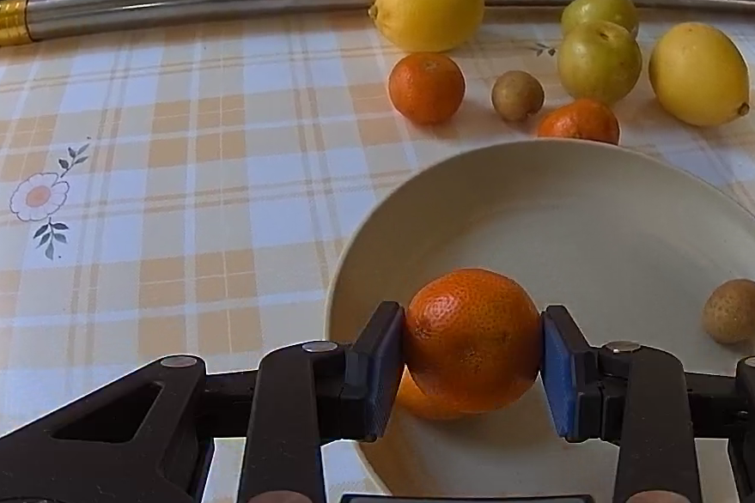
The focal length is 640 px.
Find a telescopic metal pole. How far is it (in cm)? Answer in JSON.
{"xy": [223, 3], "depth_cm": 36.1}
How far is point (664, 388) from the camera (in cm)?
8.9
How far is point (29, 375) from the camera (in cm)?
19.2
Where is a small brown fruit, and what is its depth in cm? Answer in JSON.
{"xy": [736, 312], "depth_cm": 23.6}
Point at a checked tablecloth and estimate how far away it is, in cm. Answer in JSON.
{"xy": [94, 144], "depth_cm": 28.3}
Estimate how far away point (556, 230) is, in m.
0.28
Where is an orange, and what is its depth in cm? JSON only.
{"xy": [472, 333], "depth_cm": 13.6}
